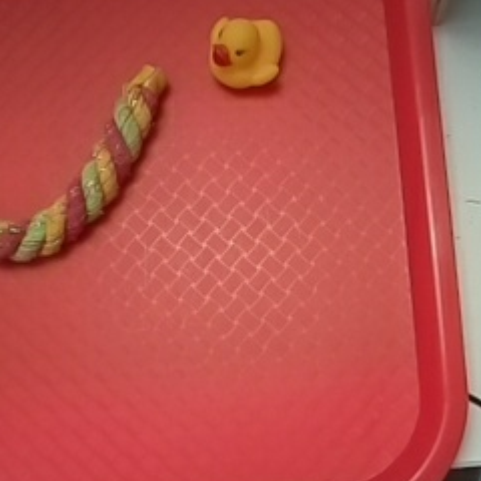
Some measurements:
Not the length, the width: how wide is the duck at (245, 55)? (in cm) 2.9 centimetres
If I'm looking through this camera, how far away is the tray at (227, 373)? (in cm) 28.1 centimetres
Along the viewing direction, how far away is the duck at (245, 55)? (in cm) 28.0 centimetres
